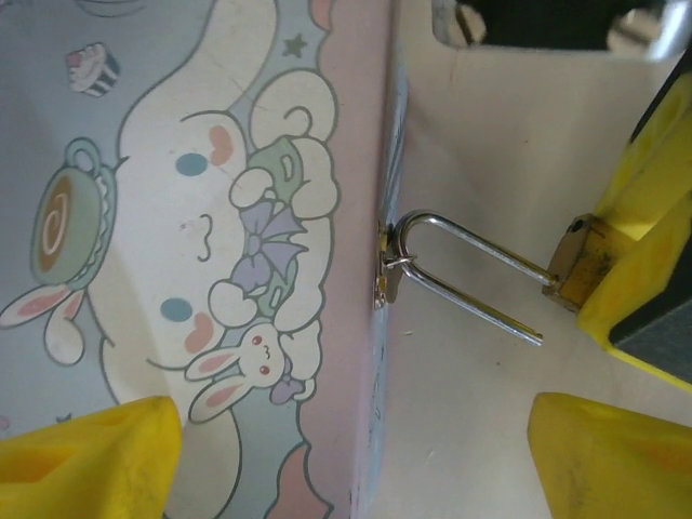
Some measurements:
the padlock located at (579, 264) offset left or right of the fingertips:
69 millimetres to the right.
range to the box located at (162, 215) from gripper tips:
61 millimetres.
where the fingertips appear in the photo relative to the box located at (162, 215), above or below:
Below.
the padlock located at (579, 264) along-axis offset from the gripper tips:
47 millimetres.
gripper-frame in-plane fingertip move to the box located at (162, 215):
43 millimetres to the left, 39 millimetres up.
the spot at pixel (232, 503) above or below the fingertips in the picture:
Below.
